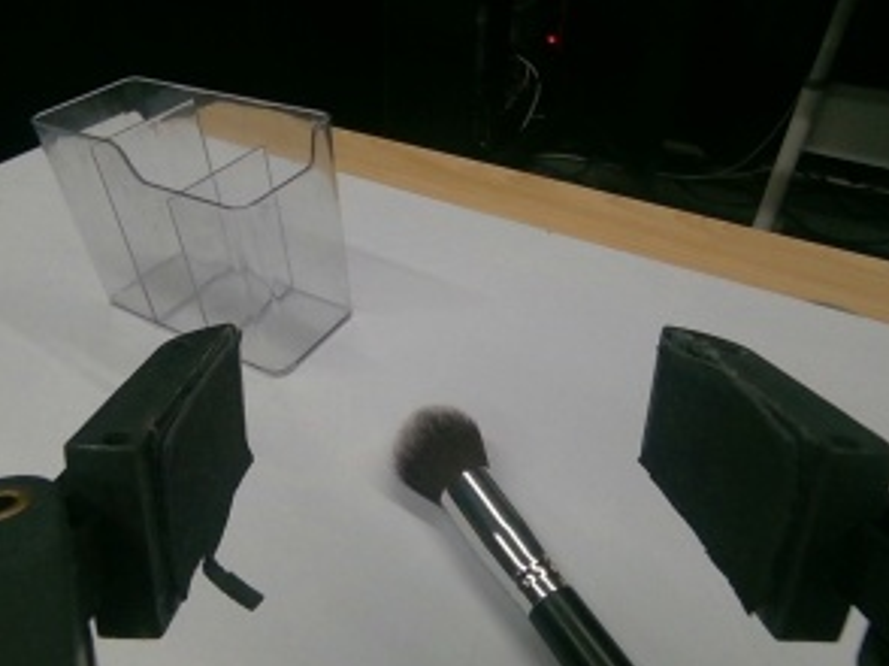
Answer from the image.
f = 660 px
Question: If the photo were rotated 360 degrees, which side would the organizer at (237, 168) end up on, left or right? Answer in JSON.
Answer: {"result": "left"}

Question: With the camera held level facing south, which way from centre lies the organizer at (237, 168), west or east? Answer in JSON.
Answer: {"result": "east"}

